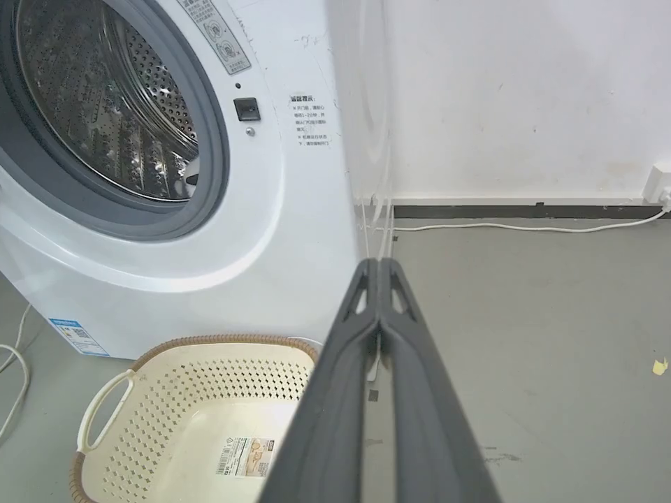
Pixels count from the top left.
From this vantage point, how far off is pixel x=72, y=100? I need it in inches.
Around 20.9 inches
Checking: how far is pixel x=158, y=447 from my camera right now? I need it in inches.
Around 21.7 inches
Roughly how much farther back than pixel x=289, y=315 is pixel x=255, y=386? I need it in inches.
Around 3.6 inches
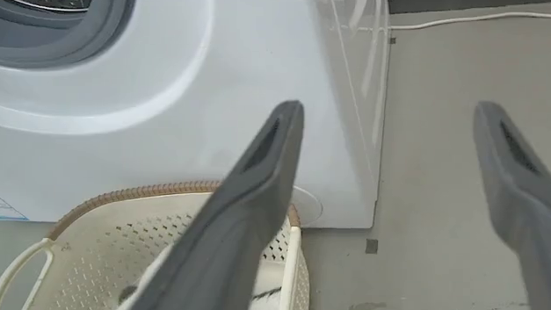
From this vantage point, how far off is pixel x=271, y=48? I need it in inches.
Around 14.2 inches
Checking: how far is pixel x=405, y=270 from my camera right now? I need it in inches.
Around 21.7 inches
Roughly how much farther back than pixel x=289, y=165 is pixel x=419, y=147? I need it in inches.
Around 22.1 inches
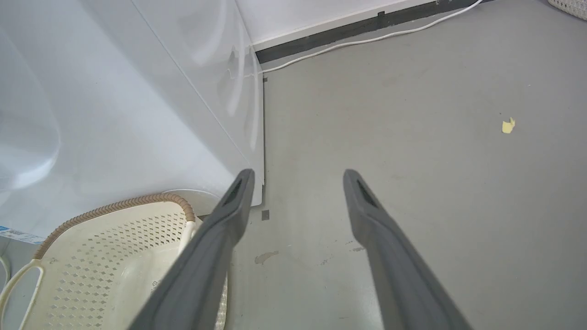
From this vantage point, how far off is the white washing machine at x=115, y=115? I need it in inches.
Around 8.9 inches
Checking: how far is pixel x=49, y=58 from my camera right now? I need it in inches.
Around 6.8 inches
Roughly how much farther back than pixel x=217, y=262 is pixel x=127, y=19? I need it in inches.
Around 4.6 inches
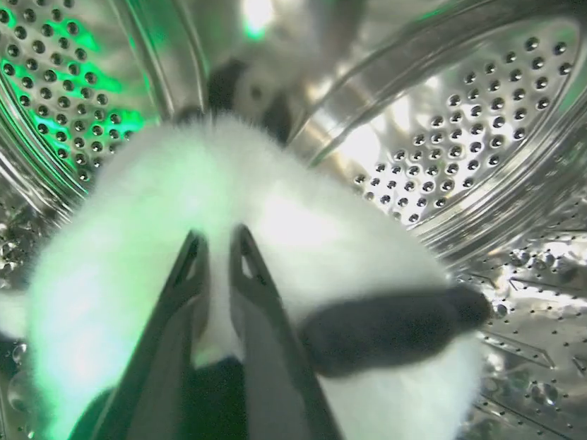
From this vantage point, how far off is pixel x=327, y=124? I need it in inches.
Around 12.1 inches
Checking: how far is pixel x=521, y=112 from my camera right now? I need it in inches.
Around 12.3 inches
